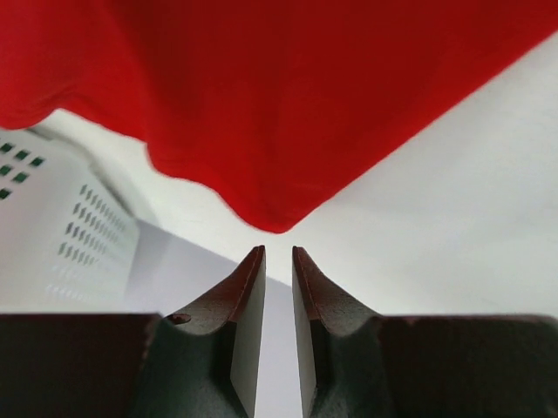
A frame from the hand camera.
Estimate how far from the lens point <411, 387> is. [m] 0.026 metres
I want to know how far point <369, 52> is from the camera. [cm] 8.3 centimetres
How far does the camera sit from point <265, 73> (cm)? 9.8 centimetres
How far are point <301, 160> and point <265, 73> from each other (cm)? 3.3 centimetres
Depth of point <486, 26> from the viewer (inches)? 2.6 inches
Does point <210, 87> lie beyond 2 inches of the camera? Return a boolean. true
